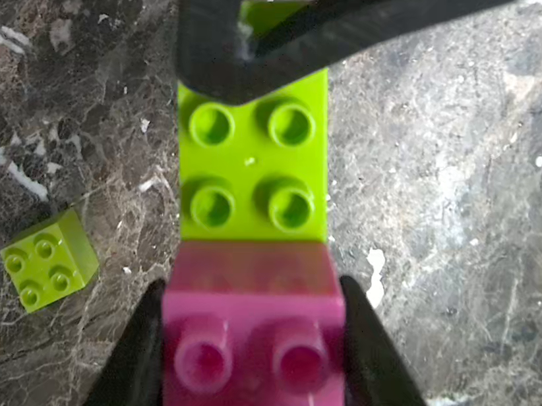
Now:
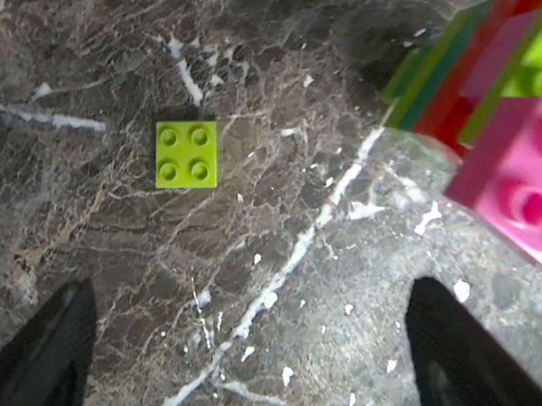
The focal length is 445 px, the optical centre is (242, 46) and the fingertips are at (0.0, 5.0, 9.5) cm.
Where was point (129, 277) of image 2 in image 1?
[57, 389]
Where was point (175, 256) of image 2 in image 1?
[90, 351]
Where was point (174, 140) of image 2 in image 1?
[20, 264]
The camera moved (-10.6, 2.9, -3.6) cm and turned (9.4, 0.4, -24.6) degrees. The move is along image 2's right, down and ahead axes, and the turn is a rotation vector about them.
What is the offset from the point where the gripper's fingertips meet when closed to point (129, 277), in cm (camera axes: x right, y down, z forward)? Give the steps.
Match in image 1: (57, 389)
Lens distortion: small
With the camera's turn undone = (57, 389) rotated by (-9.4, -0.4, 24.6) degrees = (-133, 389)
Shift in x = -133 - 129 = -262 px
Pixels from centre = -133 - 242 = -375 px
Depth = (focal length × move right - pixels from centre × move ahead) / shift = (445 × (-10.6) - (-375) × (-3.6)) / (-262) = (-4717 - 1350) / (-262) = -6067 / (-262) = 23.2 cm
Right of the camera ≈ -5.9 cm
Down from the camera ≈ 11.3 cm
From the fingertips = (right, down, depth) - fingertips = (-5.9, 11.3, 23.2) - (0.0, 5.0, 9.5) = (-5.9, 6.3, 13.7) cm
Is that point where the fingertips would close? no
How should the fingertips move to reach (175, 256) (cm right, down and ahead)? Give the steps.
Match in image 1: (90, 351)
Lens distortion: small
With the camera's turn undone = (90, 351) rotated by (-9.4, -0.4, 24.6) degrees = (-77, 362)
Shift in x = -77 - 175 = -252 px
Pixels from centre = -77 - 242 = -319 px
Depth = (focal length × move right - pixels from centre × move ahead) / shift = (445 × (-10.6) - (-319) × (-3.6)) / (-252) = (-4717 - 1148.4) / (-252) = -5865.4 / (-252) = 23.3 cm
Right of the camera ≈ -3.5 cm
Down from the camera ≈ 10.3 cm
From the fingertips = (right, down, depth) - fingertips = (-3.5, 10.3, 23.3) - (0.0, 5.0, 9.5) = (-3.5, 5.3, 13.8) cm
Is that point where the fingertips would close? no
